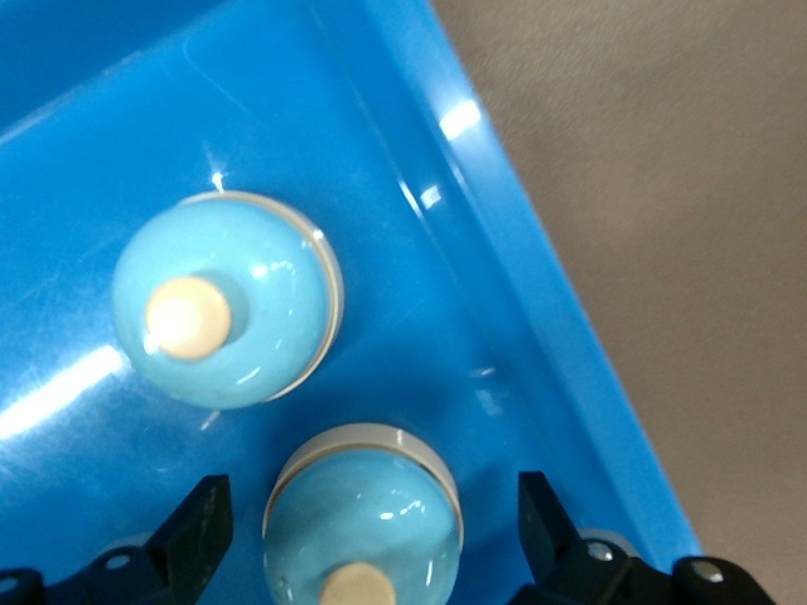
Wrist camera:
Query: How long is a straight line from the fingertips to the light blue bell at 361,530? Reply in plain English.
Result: Approximately 0.035 m.
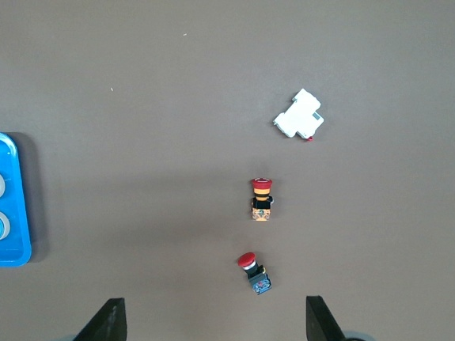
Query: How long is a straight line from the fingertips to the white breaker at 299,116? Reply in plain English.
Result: Approximately 0.426 m.
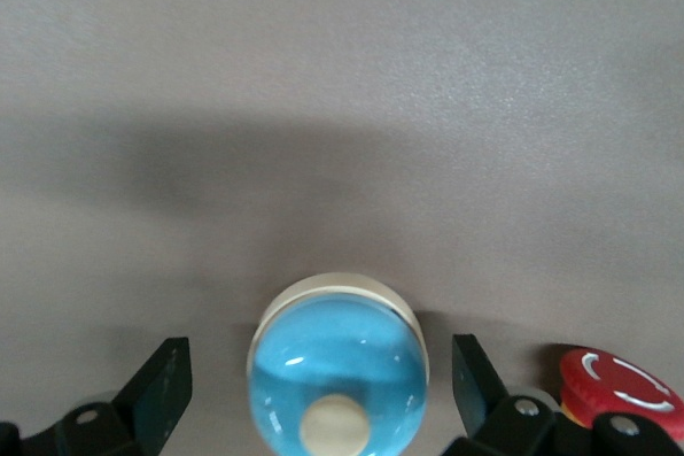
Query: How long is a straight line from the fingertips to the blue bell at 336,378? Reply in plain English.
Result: Approximately 0.039 m.
